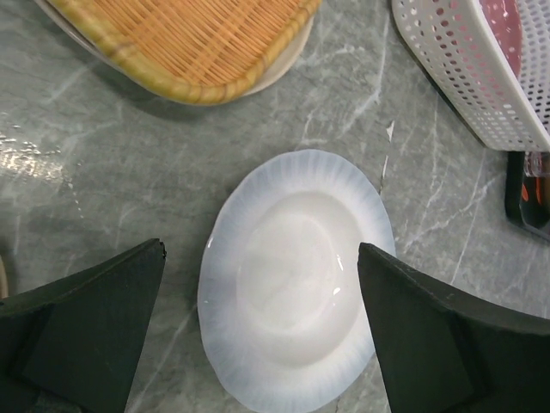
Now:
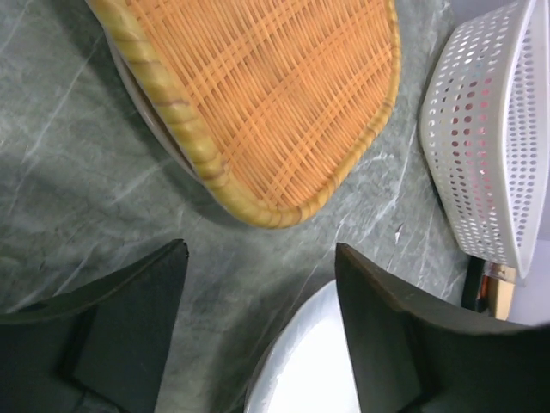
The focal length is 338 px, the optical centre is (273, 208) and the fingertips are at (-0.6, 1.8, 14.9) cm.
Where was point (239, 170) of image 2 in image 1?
[150, 52]
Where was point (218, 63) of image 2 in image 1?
out of view
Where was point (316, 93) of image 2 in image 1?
out of view
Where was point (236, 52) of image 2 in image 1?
out of view
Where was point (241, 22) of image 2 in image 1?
out of view
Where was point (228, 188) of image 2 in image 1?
[131, 60]
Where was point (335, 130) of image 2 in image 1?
[261, 14]
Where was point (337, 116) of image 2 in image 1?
[261, 1]
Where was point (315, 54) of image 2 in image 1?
out of view
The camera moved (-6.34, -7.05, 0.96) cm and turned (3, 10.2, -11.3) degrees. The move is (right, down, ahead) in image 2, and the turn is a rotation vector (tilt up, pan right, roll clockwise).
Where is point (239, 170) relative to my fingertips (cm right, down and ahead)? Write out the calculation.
In image 1: (150, 52)
Lens distortion: small
Without the rotation = (150, 52) rotated by (-3, -10.2, 11.3) degrees = (115, 34)
Disparity in y = 34 - 170 = -136 px
Pixels from centre = 34 - 208 = -174 px
Depth = (focal length * move down - pixels from centre * move ahead) / disparity = (338 * (-7.05) - (-174) * 0.96) / (-136) = (-2382.9 - (-167.04)) / (-136) = -2215.86 / (-136) = 16.3 cm
Right of the camera = (x - centre x) * depth / focal length = (239 - 273) * 16.3 / 338 = -1.6 cm
Down from the camera = (y - centre y) * depth / focal length = (170 - 208) * 16.3 / 338 = -1.8 cm
Offset = (right, down, depth) - fingertips = (-1.6, -1.8, 16.3) - (-0.6, 1.8, 14.9) = (-1.0, -3.6, 1.4) cm
If I closed now, would that point be between the fingertips? no
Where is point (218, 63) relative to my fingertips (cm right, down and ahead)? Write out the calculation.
In image 1: out of view, so can't triangulate
Estimated depth: about 15.1 cm
Right of the camera = (x - centre x) * depth / focal length = (218 - 273) * 15.1 / 338 = -2.5 cm
Down from the camera = (y - centre y) * depth / focal length = (63 - 208) * 15.1 / 338 = -6.5 cm
Offset = (right, down, depth) - fingertips = (-2.5, -6.5, 15.1) - (-0.6, 1.8, 14.9) = (-1.9, -8.3, 0.2) cm
If I closed now, would that point be between the fingertips? no
